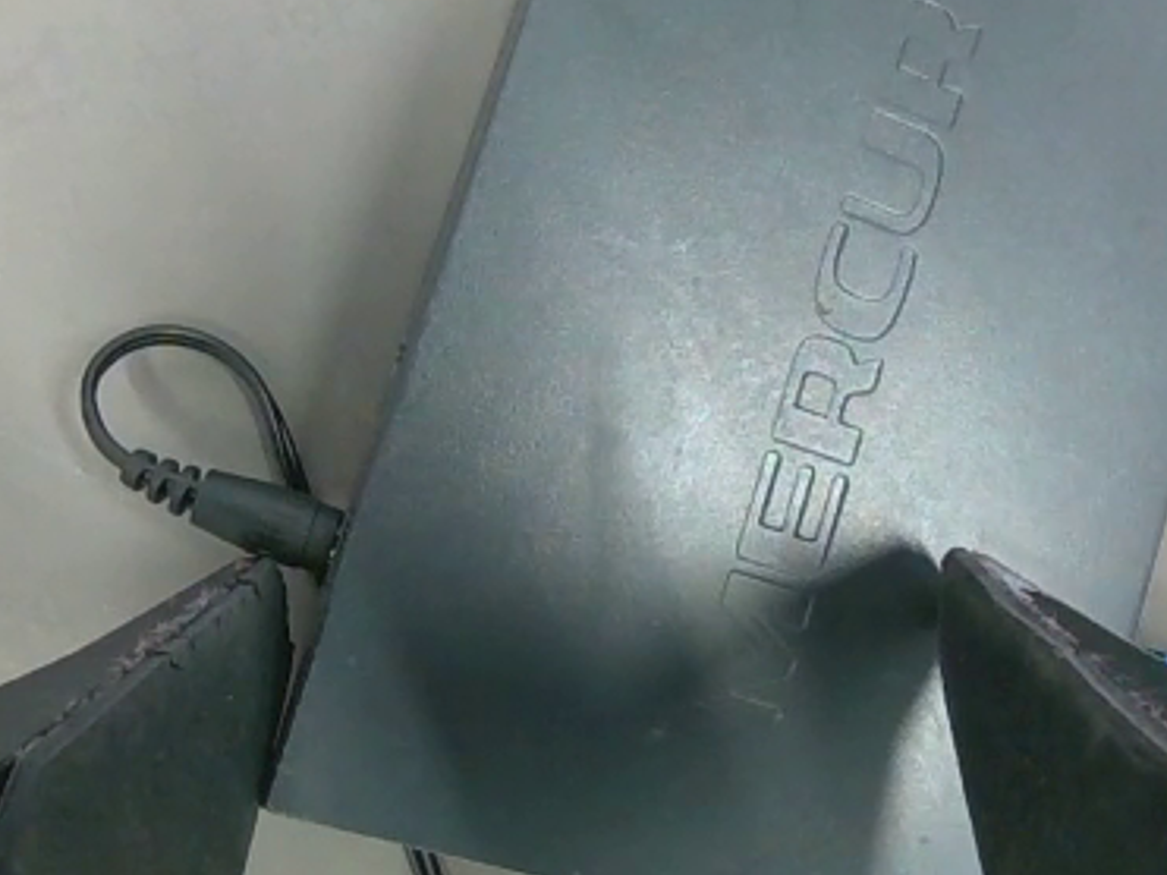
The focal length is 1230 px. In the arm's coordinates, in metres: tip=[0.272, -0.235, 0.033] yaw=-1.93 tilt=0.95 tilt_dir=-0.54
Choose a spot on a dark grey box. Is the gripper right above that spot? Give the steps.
Dark grey box: pixel (841, 256)
Going straight down, the gripper lands at: (609, 588)
Error right in the picture ≈ 0.027 m
Error up in the picture ≈ 0.040 m
Picture right, in the arm's axes = (cos(yaw), sin(yaw)) = (cos(-1.93), sin(-1.93)) = (-0.352, -0.936)
Picture up, in the arm's axes = (-sin(yaw), cos(yaw)) = (0.936, -0.352)
Move = error right × picture right + error up × picture up = 0.027 × (-0.352, -0.936) + 0.040 × (0.936, -0.352) = (0.028, -0.039) m
Target = tip + move = (0.272, -0.235) + (0.028, -0.039) = (0.300, -0.274) m
Length of the move = √(0.028² + (-0.039)²) = 0.048 m
Lined up (within 0.02 m)? 0.048 ≥ 0.02, so no
